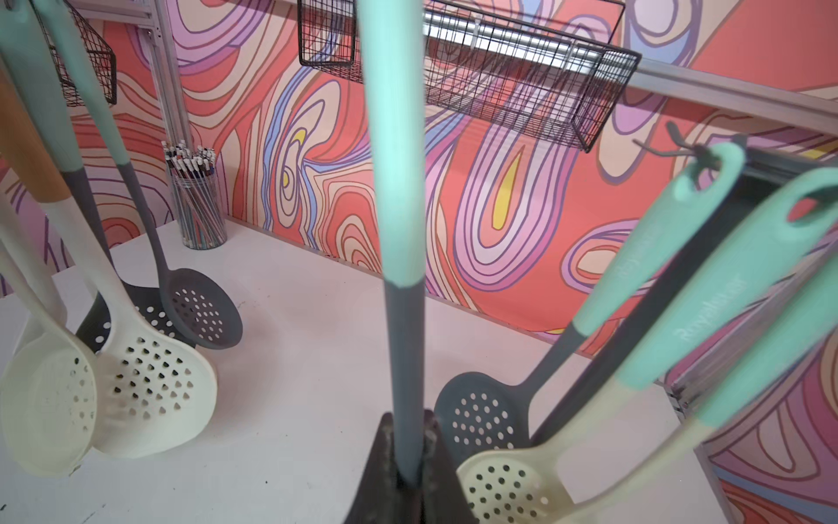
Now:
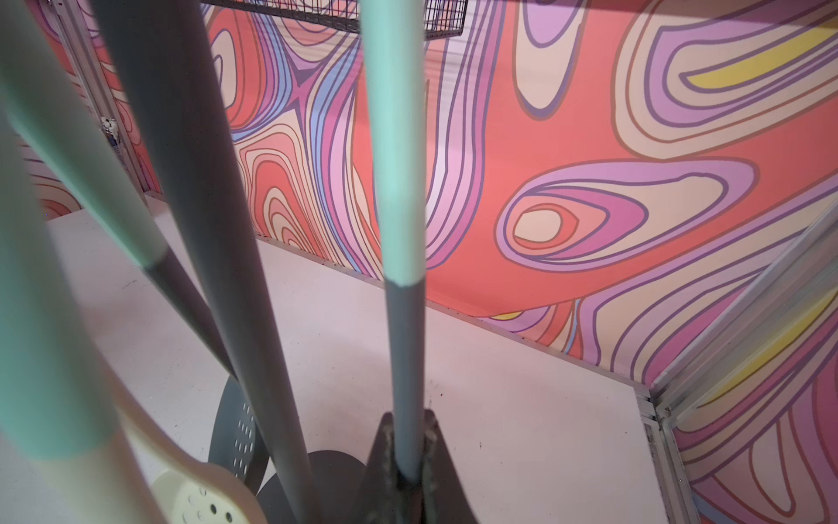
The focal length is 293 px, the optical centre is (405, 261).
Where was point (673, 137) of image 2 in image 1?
hidden
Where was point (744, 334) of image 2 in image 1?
[748, 346]
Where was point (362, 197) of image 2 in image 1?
[442, 229]
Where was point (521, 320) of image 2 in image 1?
hidden
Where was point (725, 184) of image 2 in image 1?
hidden
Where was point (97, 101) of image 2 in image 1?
[173, 124]
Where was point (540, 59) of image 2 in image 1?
[620, 142]
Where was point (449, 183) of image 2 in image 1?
[527, 224]
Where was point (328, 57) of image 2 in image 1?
[435, 116]
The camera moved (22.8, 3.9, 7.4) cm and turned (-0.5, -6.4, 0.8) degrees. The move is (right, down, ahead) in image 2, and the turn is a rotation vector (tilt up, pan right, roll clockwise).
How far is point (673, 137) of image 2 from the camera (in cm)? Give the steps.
In image 1: hidden, so can't triangulate
Estimated depth ≈ 33.2 cm
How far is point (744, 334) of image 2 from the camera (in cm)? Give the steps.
In image 1: (748, 346)
Lens distortion: small
Corrected for the turn = (748, 346) rotated by (0.5, 6.4, -0.8) degrees = (838, 351)
Disparity in x = 838 - 744 = 94 px
Pixels from centre = 838 - 405 = 433 px
Depth = (focal length × move right - pixels from centre × move ahead) / disparity = (293 × 22.8 - 433 × 7.4) / 94 = (6680.4 - 3204.2) / 94 = 3476.2 / 94 = 37.0 cm
